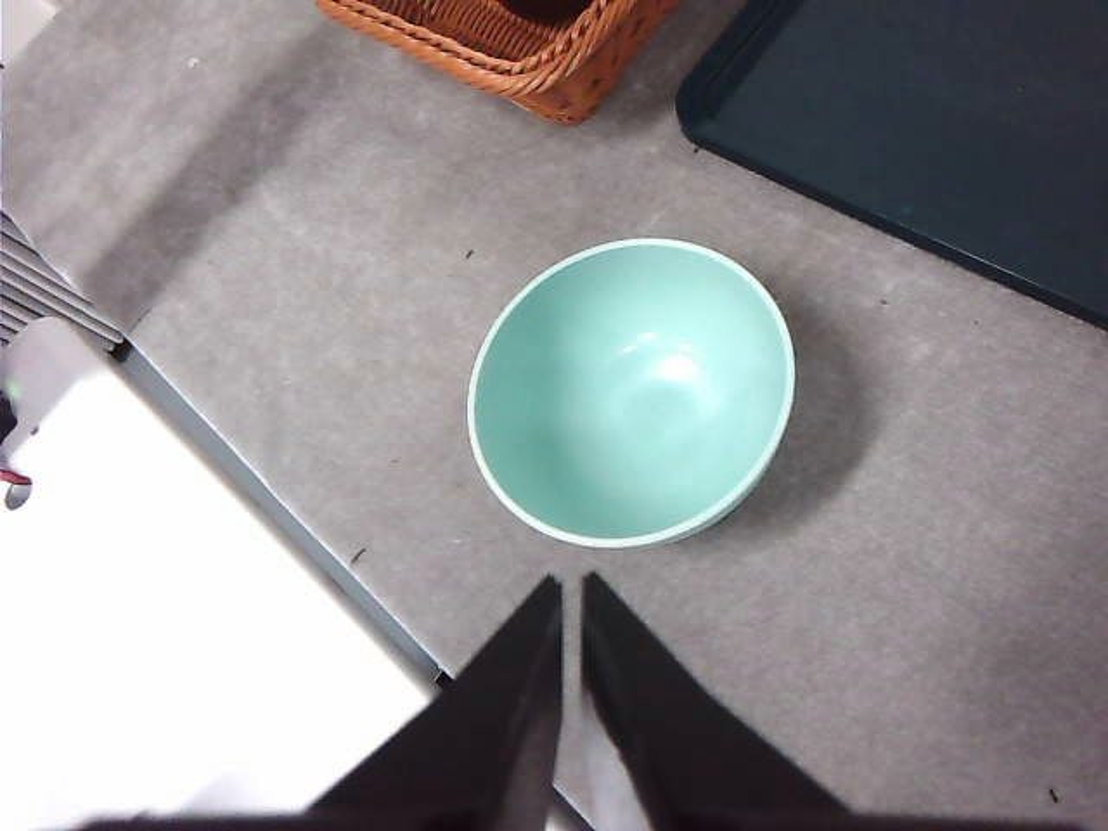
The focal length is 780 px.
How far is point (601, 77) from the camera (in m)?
0.384
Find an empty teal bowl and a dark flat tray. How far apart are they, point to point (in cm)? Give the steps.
Empty teal bowl: pixel (632, 392), depth: about 33.5 cm
Dark flat tray: pixel (934, 123), depth: about 33.4 cm
Offset in the image plane: about 17.1 cm
Depth offset = 33.5 - 33.4 = 0.1 cm
Straight-line distance = sqrt(offset in the image plane^2 + depth offset^2) = sqrt(17.1^2 + 0.1^2) = 17.1 cm
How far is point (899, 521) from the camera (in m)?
0.283
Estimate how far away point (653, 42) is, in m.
0.407
